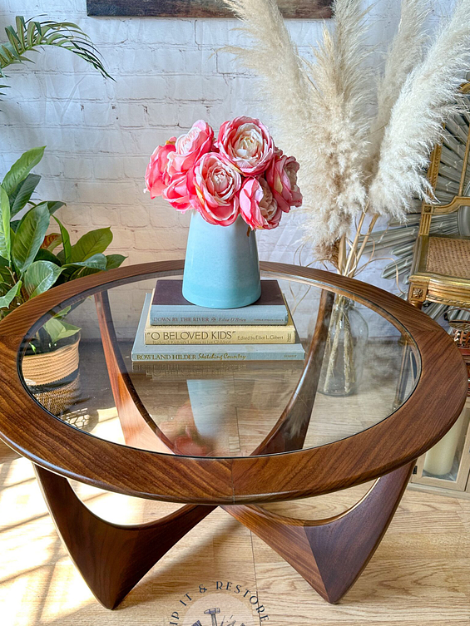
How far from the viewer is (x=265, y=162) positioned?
1.01 meters

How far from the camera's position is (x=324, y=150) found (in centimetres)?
161

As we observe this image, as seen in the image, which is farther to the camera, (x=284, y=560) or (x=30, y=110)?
(x=30, y=110)

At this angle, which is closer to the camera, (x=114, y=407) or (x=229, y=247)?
(x=114, y=407)

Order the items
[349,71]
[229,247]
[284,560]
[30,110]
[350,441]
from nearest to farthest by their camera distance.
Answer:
[350,441] < [229,247] < [284,560] < [349,71] < [30,110]

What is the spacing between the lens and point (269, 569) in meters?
1.31

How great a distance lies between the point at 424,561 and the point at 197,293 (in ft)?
2.78

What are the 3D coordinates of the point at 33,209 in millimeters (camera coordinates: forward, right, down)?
(1584, -568, -293)

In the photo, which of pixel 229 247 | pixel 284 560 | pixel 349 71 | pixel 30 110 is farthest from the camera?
pixel 30 110

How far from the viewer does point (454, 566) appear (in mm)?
1334

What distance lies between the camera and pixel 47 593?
1.23 m

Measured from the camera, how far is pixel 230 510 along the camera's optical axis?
1.41m

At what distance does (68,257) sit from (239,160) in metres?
0.89

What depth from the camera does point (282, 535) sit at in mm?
1289

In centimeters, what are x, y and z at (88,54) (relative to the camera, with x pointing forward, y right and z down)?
(163, -42, -75)

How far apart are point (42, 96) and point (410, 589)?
1.79 metres

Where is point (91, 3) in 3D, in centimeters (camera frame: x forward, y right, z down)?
(175, -44, -96)

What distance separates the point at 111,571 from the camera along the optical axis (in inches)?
46.1

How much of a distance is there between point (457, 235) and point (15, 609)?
5.61ft

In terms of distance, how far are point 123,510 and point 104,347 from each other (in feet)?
2.00

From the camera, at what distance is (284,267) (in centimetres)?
143

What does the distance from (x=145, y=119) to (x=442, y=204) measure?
40.7 inches
